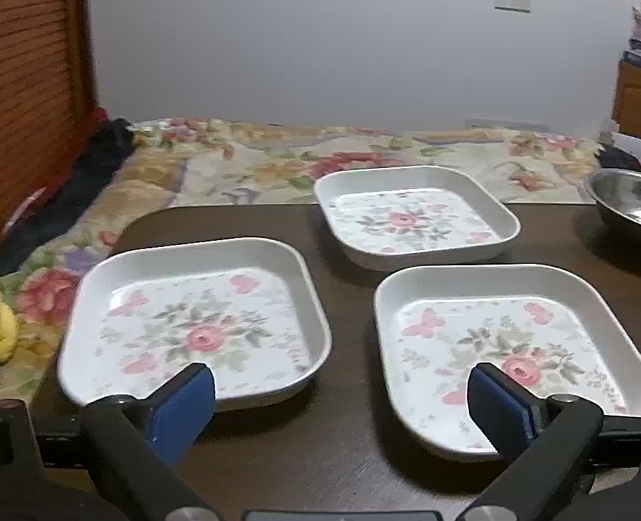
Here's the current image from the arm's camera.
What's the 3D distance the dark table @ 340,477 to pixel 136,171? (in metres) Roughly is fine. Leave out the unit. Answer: 1.0
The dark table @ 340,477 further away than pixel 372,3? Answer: No
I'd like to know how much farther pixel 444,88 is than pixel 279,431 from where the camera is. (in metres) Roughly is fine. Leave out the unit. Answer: 1.8
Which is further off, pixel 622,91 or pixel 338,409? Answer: pixel 622,91
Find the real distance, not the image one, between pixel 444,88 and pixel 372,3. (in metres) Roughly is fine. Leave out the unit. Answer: 0.5
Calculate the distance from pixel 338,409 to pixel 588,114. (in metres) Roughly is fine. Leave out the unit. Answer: 2.3
